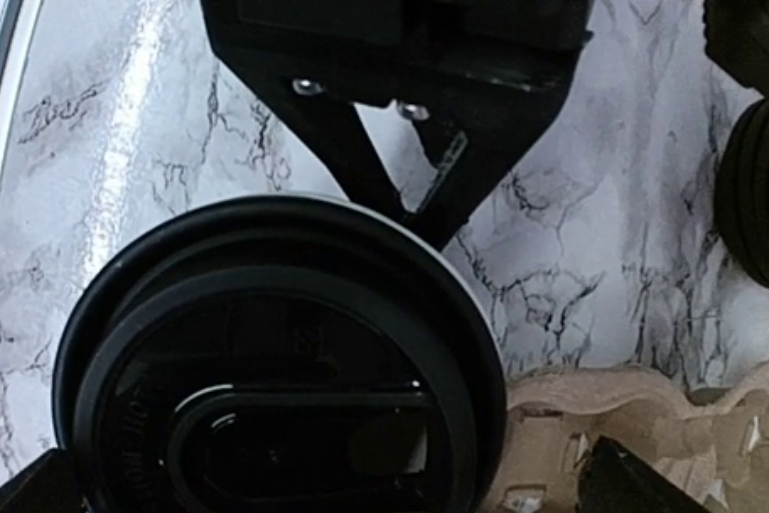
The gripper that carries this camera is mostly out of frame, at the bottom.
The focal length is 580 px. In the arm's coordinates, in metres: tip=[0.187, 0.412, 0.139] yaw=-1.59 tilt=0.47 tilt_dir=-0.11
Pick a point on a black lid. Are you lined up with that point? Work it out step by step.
Black lid: at (279, 394)
Going straight down, the gripper lands at: (332, 486)
Offset right in the picture: about -0.009 m
Offset up in the picture: about 0.020 m
Picture right, in the arm's axes = (cos(yaw), sin(yaw)) = (cos(-1.59), sin(-1.59)) = (-0.019, -1.000)
Picture up, in the arm's axes = (-sin(yaw), cos(yaw)) = (1.000, -0.019)
Move = offset right * picture right + offset up * picture up = -0.009 * (-0.019, -1.000) + 0.020 * (1.000, -0.019) = (0.020, 0.009) m
Target = tip + move = (0.187, 0.412) + (0.020, 0.009) = (0.207, 0.421) m
Length of the move = sqrt(0.020^2 + 0.009^2) = 0.022 m
Lined up (within 0.02 m)? 0.022 >= 0.02, so no
